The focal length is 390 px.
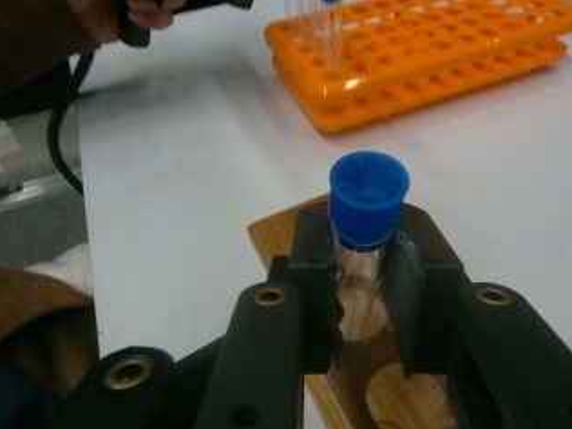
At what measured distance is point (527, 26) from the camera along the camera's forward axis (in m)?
0.294

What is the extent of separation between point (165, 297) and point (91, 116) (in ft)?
0.728

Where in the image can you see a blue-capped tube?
[368,190]

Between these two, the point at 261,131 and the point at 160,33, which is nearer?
the point at 261,131

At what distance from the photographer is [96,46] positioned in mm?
337

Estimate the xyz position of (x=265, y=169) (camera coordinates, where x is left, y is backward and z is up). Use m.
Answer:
(0.015, -0.293, 0.033)

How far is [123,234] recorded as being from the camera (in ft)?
0.883

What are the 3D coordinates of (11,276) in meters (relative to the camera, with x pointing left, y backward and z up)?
(0.211, -0.321, -0.048)

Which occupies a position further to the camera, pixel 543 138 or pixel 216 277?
pixel 543 138

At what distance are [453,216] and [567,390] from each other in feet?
0.685

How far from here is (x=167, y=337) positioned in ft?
0.706

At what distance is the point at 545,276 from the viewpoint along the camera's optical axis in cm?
20.6

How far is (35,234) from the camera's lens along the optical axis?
47.78 inches

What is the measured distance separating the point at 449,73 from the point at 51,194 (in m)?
1.340

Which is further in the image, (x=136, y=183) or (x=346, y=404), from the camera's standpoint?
(x=136, y=183)

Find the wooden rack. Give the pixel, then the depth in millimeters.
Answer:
(276, 236), 140 millimeters

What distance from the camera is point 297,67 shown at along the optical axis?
11.44 inches

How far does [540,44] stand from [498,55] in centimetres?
4.3

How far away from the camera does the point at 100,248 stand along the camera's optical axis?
0.263m
